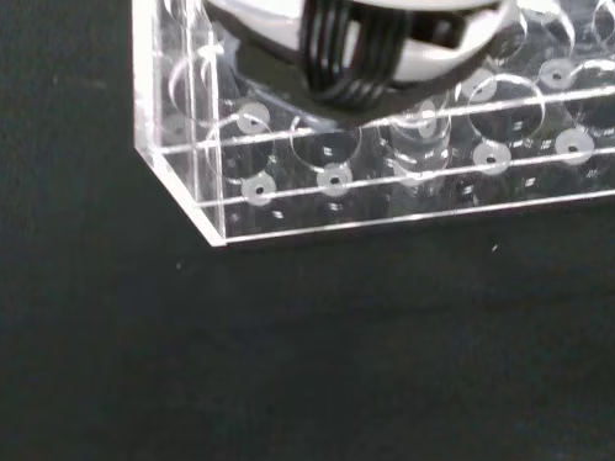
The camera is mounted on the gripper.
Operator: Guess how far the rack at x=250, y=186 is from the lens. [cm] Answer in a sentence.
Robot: The camera sees the rack at x=250, y=186 at a depth of 24.6 cm.
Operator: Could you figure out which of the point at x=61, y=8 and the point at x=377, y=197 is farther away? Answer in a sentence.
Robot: Of the pair the point at x=61, y=8 and the point at x=377, y=197, the one farther out is the point at x=61, y=8.
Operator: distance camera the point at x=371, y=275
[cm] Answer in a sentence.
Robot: The camera is separated from the point at x=371, y=275 by 23.5 cm.
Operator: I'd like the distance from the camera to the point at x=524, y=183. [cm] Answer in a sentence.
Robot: The camera depth at the point at x=524, y=183 is 23.9 cm.
